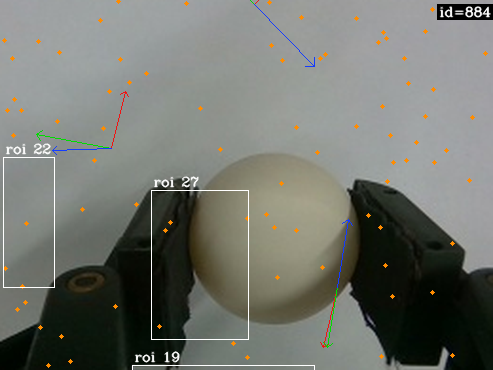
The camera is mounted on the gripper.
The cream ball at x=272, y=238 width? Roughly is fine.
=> 0.04 m.
